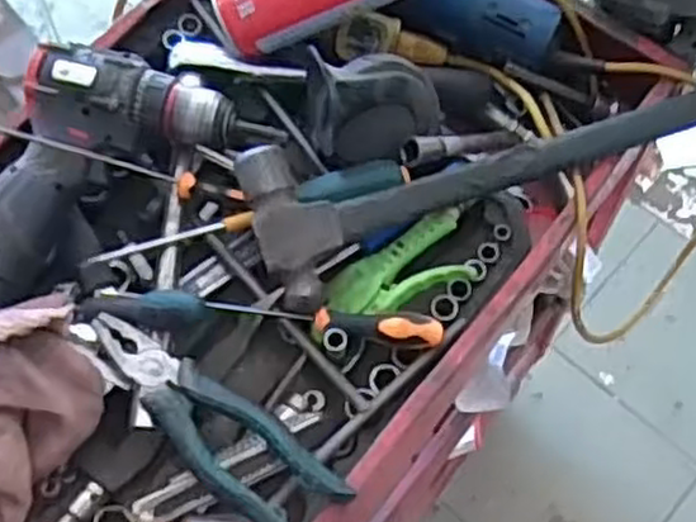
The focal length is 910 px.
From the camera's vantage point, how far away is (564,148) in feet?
2.059

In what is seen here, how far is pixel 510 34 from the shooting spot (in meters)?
0.693

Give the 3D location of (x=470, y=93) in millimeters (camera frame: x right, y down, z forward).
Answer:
(99, -135, 724)

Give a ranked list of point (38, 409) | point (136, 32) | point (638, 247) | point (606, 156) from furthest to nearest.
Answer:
point (638, 247)
point (136, 32)
point (606, 156)
point (38, 409)

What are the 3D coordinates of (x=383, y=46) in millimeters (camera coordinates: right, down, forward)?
(28, -169, 716)

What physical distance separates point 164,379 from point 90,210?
17.0 centimetres

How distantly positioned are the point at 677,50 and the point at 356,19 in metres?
0.250

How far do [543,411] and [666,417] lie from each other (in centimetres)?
19.4

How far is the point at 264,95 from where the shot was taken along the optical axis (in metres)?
0.704

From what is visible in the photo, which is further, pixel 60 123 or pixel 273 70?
pixel 273 70

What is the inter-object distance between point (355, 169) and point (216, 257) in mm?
119

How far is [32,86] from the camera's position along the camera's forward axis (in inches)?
24.93

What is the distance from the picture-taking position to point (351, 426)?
23.46 inches

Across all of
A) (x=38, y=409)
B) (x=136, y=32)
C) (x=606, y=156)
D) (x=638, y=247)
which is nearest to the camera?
(x=38, y=409)

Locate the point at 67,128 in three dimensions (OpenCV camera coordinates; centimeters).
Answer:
(-18.8, -8.9, 63.0)

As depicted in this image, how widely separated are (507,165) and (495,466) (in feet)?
2.661

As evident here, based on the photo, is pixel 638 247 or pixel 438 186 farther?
pixel 638 247

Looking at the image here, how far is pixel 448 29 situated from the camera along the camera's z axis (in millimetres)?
715

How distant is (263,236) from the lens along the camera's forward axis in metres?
0.607

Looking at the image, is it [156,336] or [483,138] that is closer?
[156,336]

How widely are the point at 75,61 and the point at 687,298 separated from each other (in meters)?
1.114

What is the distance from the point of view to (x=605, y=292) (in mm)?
1503

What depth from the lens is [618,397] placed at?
4.535 feet
